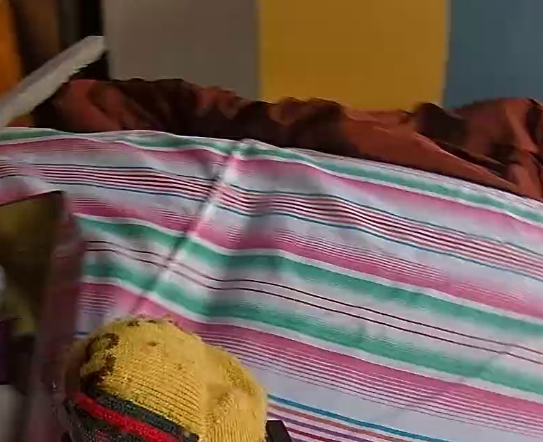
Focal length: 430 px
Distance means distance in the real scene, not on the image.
Quick check: how far is the spot at pixel column 236, row 31 from the spot at pixel column 335, row 245?
Answer:
68.6 centimeters
Quick check: how far is the spot at pixel column 300, row 172 from the spot at pixel column 369, row 193?
Answer:
6.2 centimeters
Quick check: how far is the spot at pixel column 227, row 279 from the spot at pixel column 112, row 425?
Answer:
21.6 centimeters
Less than 47 centimeters from the camera: is that where the spot at pixel column 227, row 279 is?
Answer:
yes
Camera distance of the spot at pixel column 300, row 172?
Answer:
37.3 centimeters
